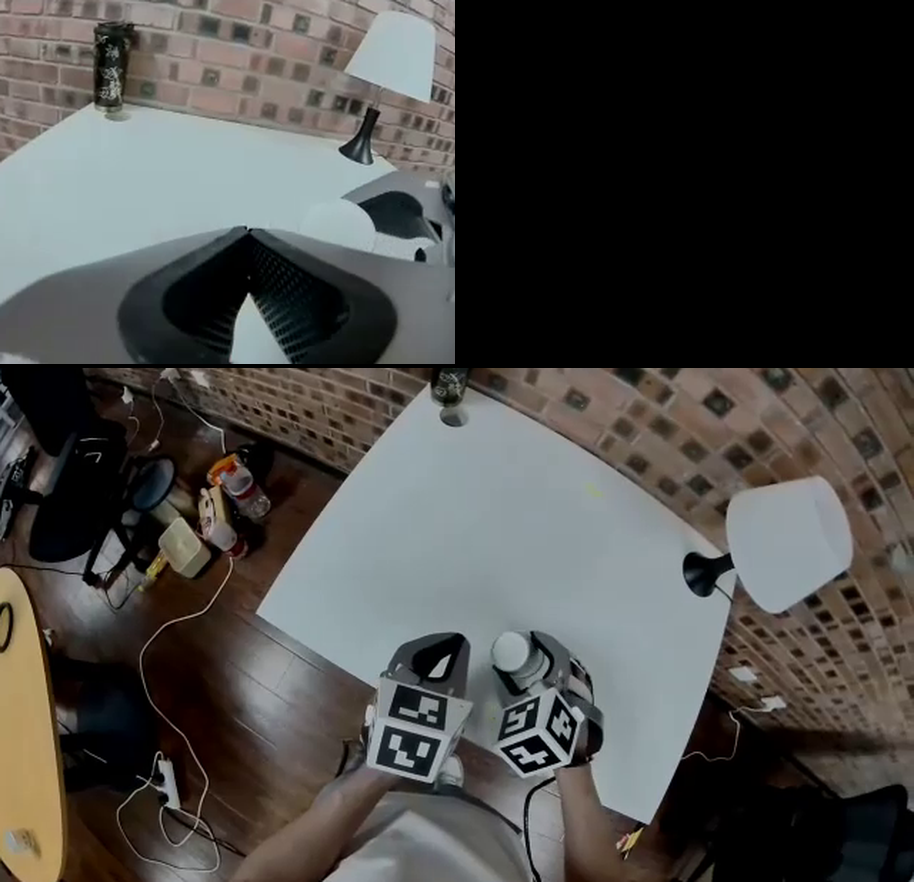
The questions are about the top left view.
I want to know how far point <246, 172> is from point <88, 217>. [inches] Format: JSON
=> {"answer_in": 10.1}
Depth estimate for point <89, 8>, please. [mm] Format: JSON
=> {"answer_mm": 408}
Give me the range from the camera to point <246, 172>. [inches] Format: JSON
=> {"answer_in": 16.1}
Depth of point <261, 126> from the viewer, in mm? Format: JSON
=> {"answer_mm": 610}
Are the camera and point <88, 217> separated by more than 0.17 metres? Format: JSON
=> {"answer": true}
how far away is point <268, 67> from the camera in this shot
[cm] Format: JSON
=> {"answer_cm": 51.5}
